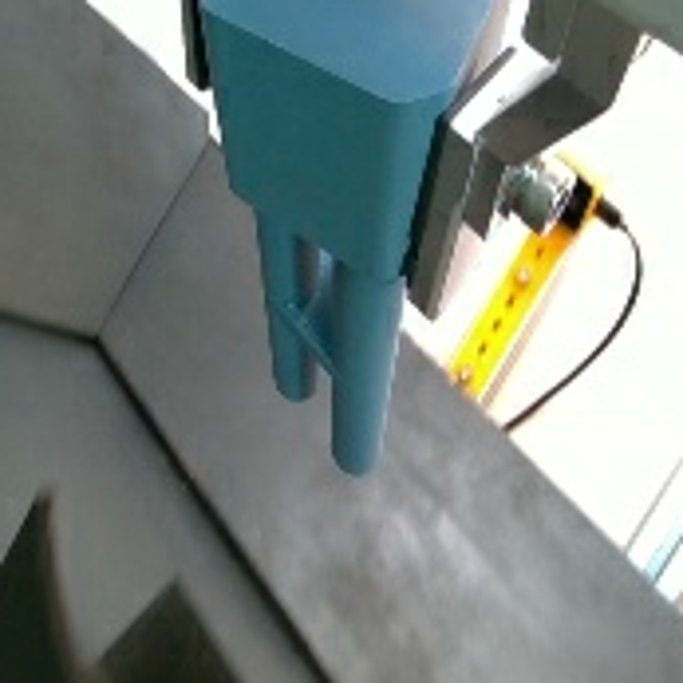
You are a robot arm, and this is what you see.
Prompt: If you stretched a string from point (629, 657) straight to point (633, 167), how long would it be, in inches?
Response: approx 12.4 in

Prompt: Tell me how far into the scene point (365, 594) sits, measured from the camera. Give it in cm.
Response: That's 39.7 cm.

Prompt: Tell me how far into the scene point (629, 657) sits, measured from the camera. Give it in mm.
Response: Depth: 408 mm.

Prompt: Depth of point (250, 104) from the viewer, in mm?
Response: Point (250, 104) sits about 160 mm away.

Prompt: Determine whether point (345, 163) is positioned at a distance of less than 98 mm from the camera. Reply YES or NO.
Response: NO

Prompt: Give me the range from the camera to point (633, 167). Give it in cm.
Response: Estimated at 56.4 cm.

